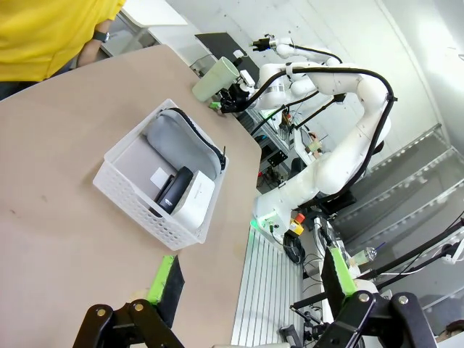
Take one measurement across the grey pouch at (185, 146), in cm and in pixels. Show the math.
True span ≈ 18.1 cm
Edge pixels: (156, 117), (216, 177)
Span in pixels = √((216 − 156)² + (177 − 117)²) = 85 px
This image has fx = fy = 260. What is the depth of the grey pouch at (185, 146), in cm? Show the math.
Distance = focal length × true span / span in pixels = 260 × 18.1 / 85 = 55.4 cm
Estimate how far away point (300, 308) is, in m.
0.73
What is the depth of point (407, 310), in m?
0.07
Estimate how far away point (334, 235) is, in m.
1.28
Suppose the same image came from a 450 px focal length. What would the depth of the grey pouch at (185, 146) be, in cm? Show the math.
Distance = focal length × true span / span in pixels = 450 × 18.1 / 85 = 95.8 cm
